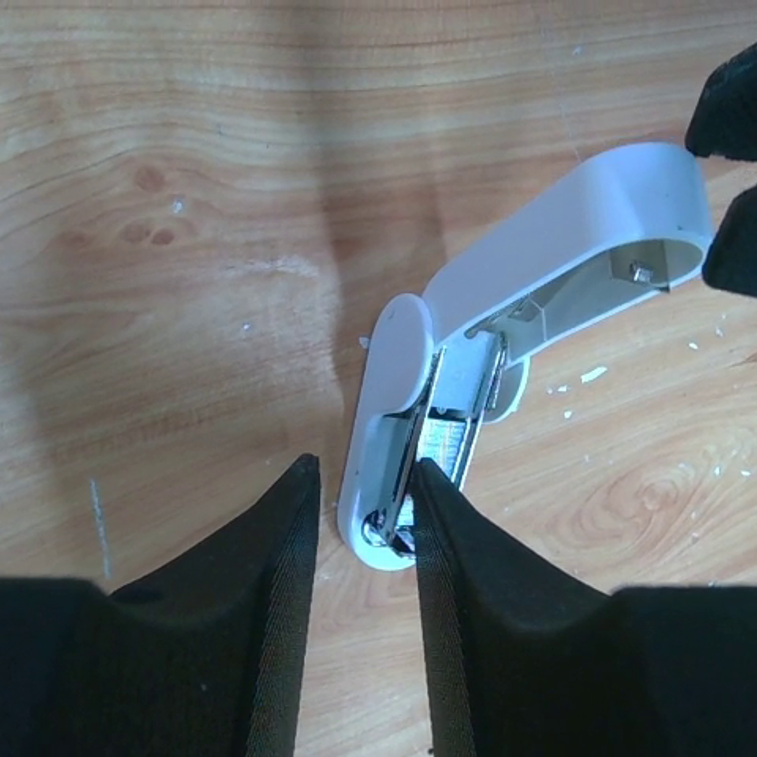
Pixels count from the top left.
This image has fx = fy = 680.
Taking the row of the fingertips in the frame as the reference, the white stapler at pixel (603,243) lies above it.
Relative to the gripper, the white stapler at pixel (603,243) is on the right.
